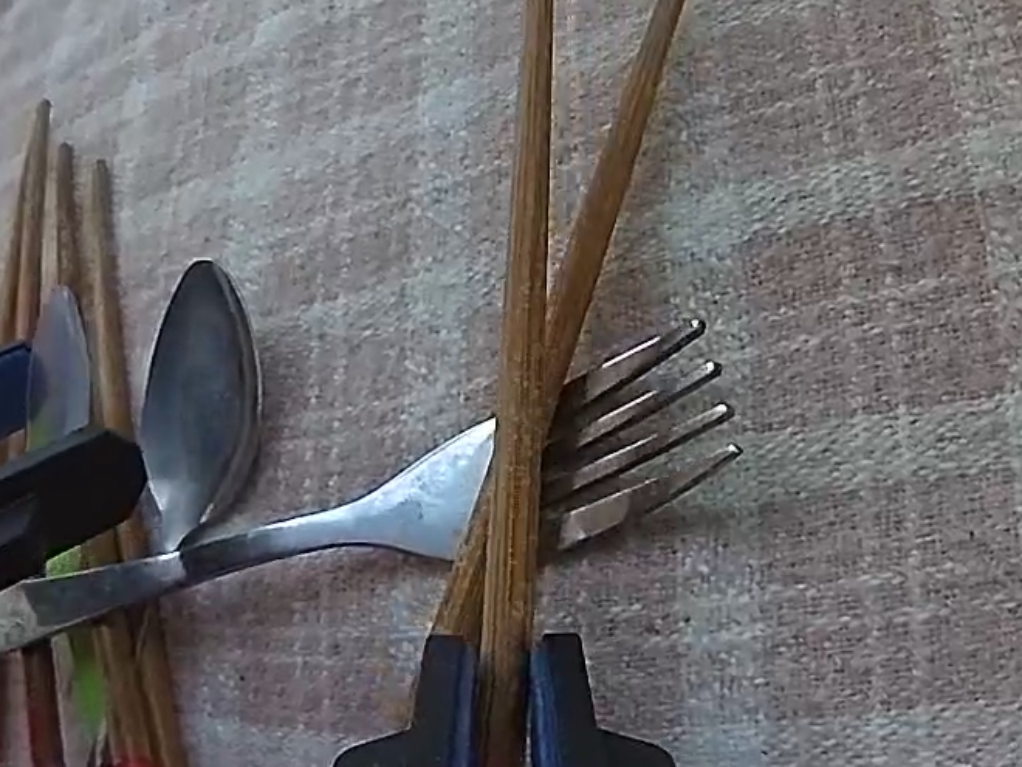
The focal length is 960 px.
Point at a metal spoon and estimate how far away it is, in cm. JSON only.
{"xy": [206, 375], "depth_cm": 17.6}
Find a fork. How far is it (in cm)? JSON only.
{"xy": [593, 445], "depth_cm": 13.8}
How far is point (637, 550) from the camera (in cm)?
13.6
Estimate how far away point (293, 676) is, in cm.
16.2
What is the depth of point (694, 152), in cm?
14.6
